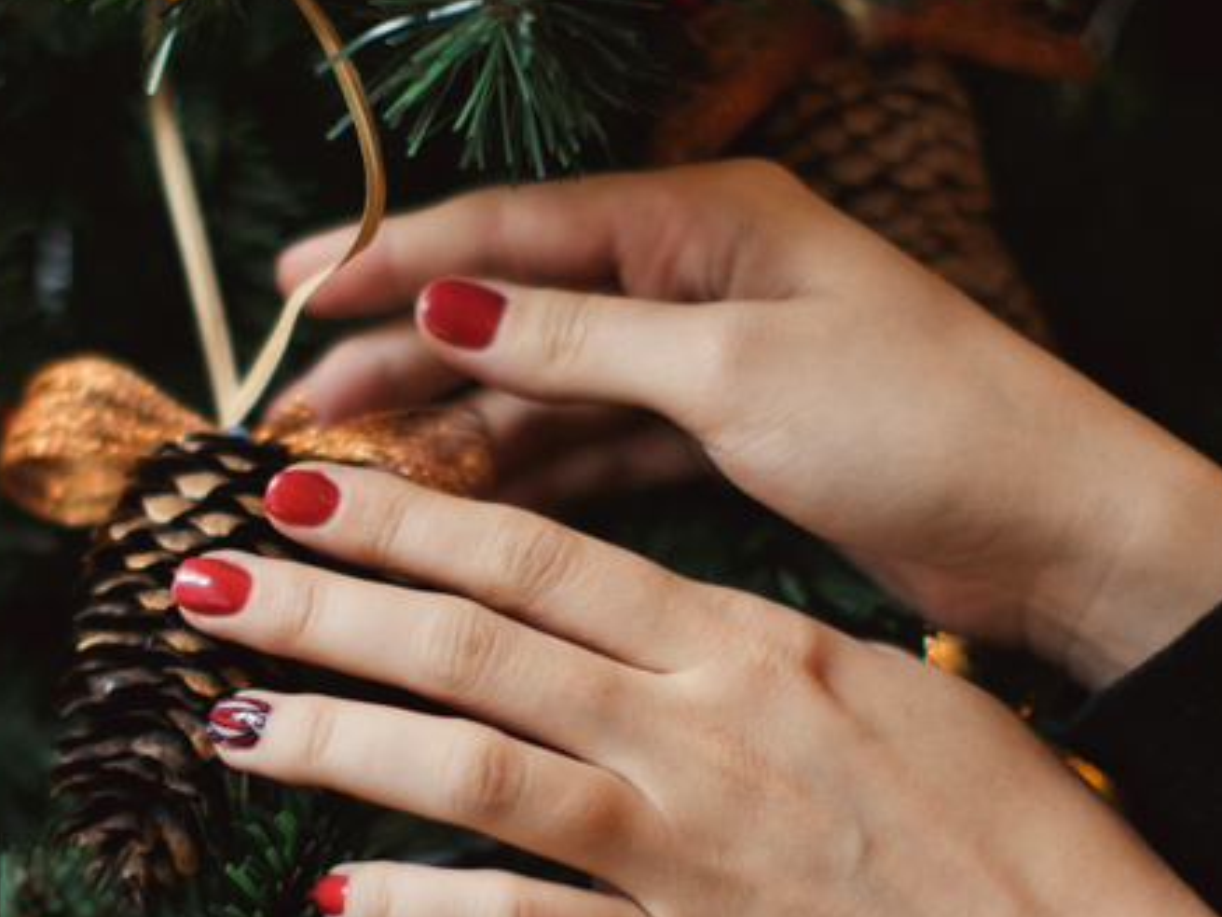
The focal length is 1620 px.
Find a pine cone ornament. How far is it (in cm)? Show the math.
Pixel: (130, 585)
Edge pixels: (102, 859), (213, 429)
Size in pixels = √((213 − 102)² + (859 − 429)²) = 444 px
Physical size ≈ 7.0 cm
Distance = focal length × physical size / size in pixels = 1620 × 7.0 / 444 = 25.5 cm
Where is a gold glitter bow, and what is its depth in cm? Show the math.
Pixel: (138, 415)
Edge pixels: (4, 437), (485, 443)
Size in pixels = √((485 − 4)² + (443 − 437)²) = 481 px
Physical size ≈ 8.2 cm
Distance = focal length × physical size / size in pixels = 1620 × 8.2 / 481 = 27.6 cm
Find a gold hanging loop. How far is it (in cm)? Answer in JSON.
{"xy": [188, 208], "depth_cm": 28.2}
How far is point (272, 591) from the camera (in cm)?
25.4
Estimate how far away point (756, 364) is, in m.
0.271
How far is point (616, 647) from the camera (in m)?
0.269
